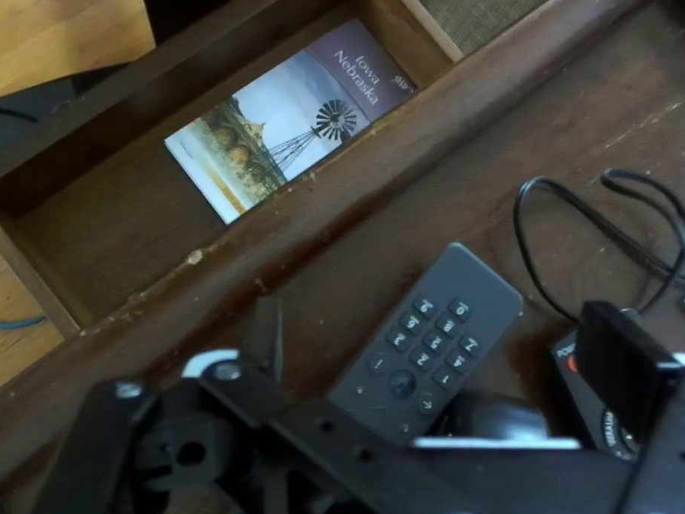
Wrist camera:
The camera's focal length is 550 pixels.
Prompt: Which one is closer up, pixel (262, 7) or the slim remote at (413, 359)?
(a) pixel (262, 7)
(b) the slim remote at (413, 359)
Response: (b) the slim remote at (413, 359)

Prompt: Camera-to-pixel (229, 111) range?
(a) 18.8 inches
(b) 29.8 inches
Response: (a) 18.8 inches

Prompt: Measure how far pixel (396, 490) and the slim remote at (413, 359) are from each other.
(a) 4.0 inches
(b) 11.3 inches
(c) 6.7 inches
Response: (c) 6.7 inches

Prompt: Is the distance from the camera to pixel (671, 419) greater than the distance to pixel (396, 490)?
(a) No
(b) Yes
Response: (b) Yes

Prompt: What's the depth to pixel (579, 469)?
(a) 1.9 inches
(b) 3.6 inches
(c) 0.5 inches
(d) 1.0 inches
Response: (b) 3.6 inches

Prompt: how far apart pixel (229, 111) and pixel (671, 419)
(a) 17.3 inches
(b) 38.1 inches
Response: (a) 17.3 inches

